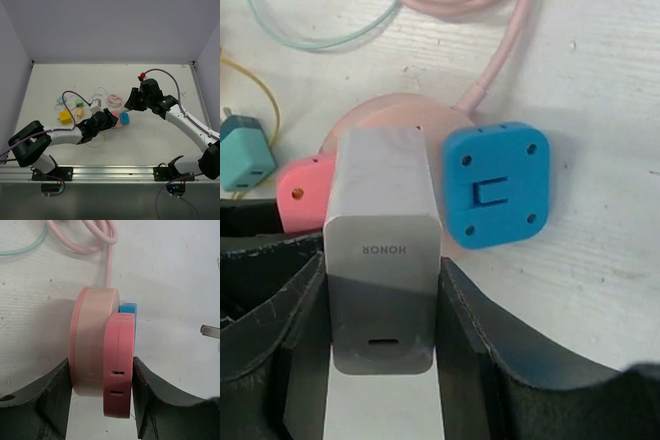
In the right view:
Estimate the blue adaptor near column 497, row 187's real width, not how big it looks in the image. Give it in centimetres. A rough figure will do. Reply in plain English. To fit around the blue adaptor near column 497, row 187, the fingers should spread 6cm.
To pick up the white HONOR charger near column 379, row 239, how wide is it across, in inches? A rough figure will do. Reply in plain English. Side to side, the width of the white HONOR charger near column 379, row 239 is about 1in.
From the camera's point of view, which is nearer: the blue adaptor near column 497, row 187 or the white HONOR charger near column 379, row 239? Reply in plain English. For the blue adaptor near column 497, row 187 versus the white HONOR charger near column 379, row 239, closer to the camera is the white HONOR charger.
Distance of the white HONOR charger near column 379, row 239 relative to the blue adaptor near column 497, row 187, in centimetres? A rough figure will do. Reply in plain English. From the blue adaptor near column 497, row 187 to the white HONOR charger near column 379, row 239 it is 15cm.
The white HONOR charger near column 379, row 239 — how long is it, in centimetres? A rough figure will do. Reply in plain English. The true length of the white HONOR charger near column 379, row 239, not its pixel size, is 8cm.
